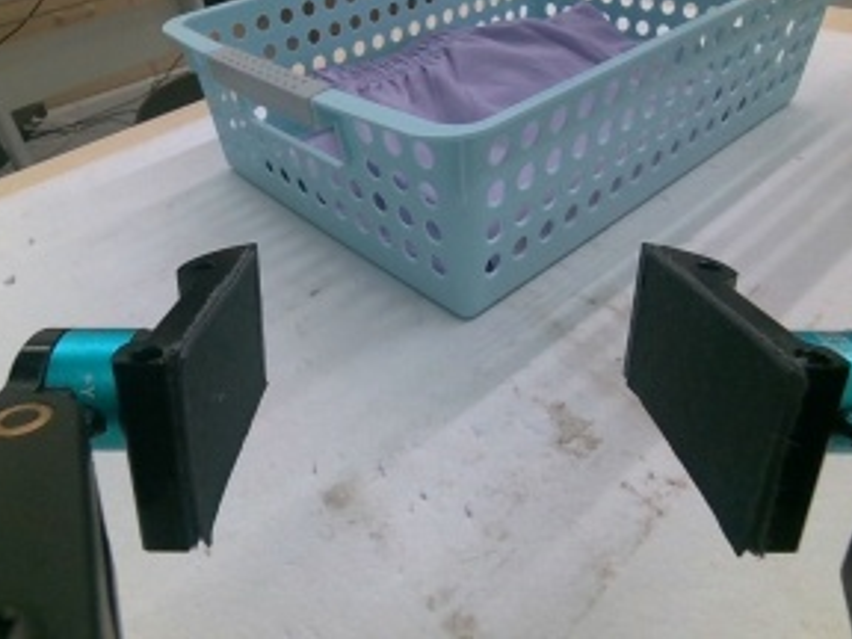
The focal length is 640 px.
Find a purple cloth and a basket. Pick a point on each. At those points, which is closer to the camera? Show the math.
Purple cloth: at (504, 63), depth ≈ 36.1 cm
Basket: at (504, 208), depth ≈ 22.5 cm
Compare the depths: 22.5 < 36.1
Answer: basket
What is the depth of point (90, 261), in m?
0.308
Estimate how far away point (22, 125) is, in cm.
216.3
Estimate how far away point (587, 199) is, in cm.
26.1
